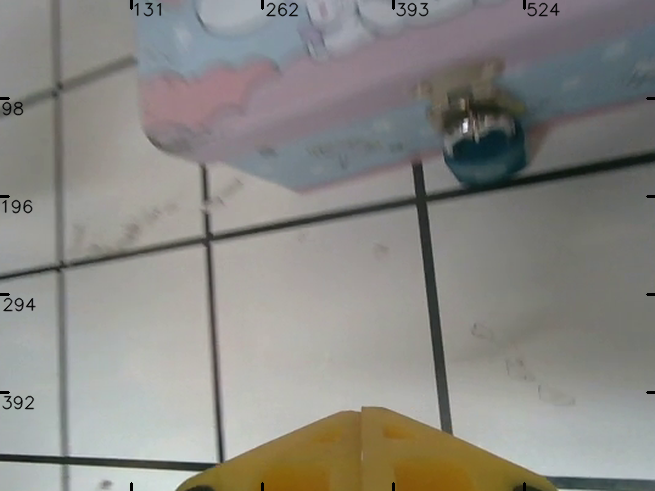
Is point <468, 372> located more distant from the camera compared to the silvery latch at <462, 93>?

Yes.

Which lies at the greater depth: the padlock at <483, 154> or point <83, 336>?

Point <83, 336>.

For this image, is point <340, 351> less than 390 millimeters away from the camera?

Yes.

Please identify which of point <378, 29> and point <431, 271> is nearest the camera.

Point <378, 29>.

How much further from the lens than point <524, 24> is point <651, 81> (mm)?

36 millimeters.

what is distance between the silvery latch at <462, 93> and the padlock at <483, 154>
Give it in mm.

29 millimeters.

